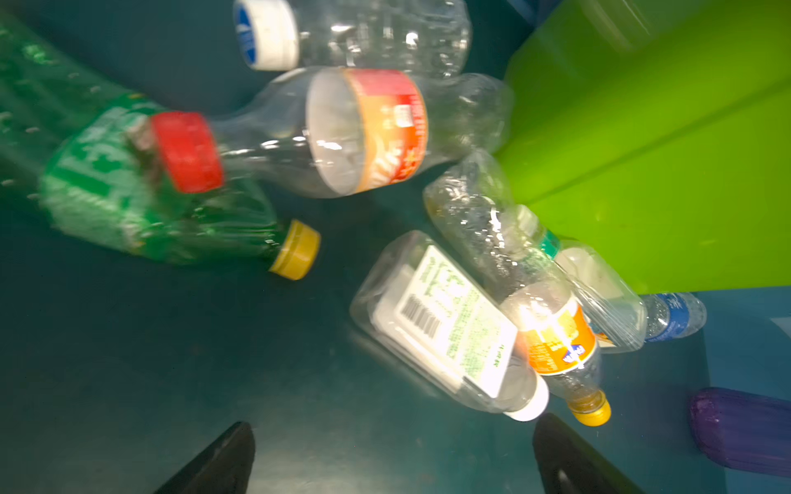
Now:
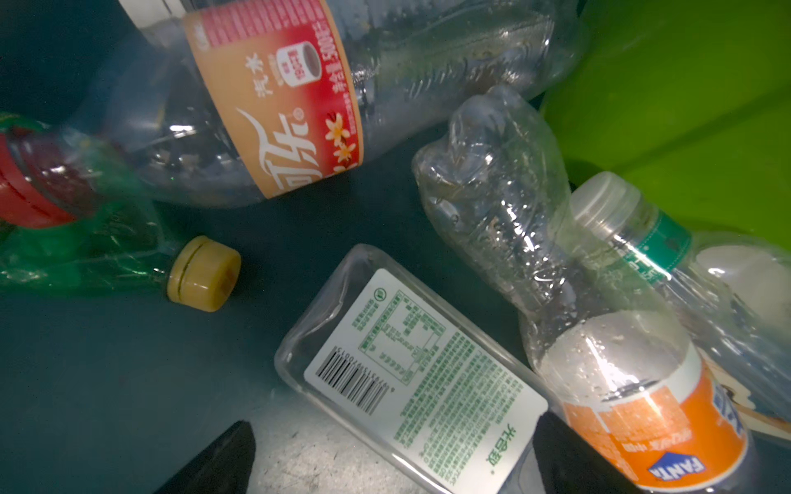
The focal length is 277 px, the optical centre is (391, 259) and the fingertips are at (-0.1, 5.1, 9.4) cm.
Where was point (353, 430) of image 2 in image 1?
[422, 350]
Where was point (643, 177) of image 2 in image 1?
[537, 208]
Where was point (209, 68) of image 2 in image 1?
[364, 106]
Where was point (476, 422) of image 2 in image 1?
[484, 343]
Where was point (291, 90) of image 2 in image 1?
[398, 129]
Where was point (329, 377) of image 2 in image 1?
[408, 314]
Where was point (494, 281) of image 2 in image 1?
[478, 261]
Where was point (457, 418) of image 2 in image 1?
[474, 341]
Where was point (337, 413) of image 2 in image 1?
[414, 338]
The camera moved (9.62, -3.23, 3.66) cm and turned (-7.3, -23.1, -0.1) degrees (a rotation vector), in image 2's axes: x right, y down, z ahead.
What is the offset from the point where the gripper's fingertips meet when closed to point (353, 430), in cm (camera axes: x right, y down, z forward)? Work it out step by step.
In image 1: (422, 350)
Lens distortion: small
With the camera's turn undone = (422, 350) rotated by (7.3, 23.1, 0.1) degrees = (544, 322)
Disparity in x = 544 - 353 = 191 px
Pixels from centre = 544 - 391 = 153 px
Depth = (focal length * move right - pixels from centre * move ahead) / disparity = (277 * 9.62 - 153 * 3.66) / 191 = (2664.74 - 559.98) / 191 = 2104.76 / 191 = 11.0 cm
Right of the camera ≈ -1.5 cm
Down from the camera ≈ 6.3 cm
Offset = (right, down, depth) - fingertips = (-1.5, 6.3, 11.0) - (-0.1, 5.1, 9.4) = (-1.4, 1.2, 1.6) cm
Between the fingers? no
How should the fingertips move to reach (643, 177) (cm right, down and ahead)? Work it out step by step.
In image 1: (537, 208)
Lens distortion: small
With the camera's turn undone = (537, 208) rotated by (7.3, 23.1, 0.1) degrees = (745, 141)
Disparity in x = 745 - 643 = 102 px
Pixels from centre = 745 - 391 = 354 px
Depth = (focal length * move right - pixels from centre * move ahead) / disparity = (277 * 9.62 - 354 * 3.66) / 102 = (2664.74 - 1295.64) / 102 = 1369.1 / 102 = 13.4 cm
Right of the camera ≈ 12.3 cm
Down from the camera ≈ -3.7 cm
Offset = (right, down, depth) - fingertips = (12.3, -3.7, 13.4) - (-0.1, 5.1, 9.4) = (12.4, -8.8, 4.0) cm
Between the fingers? no
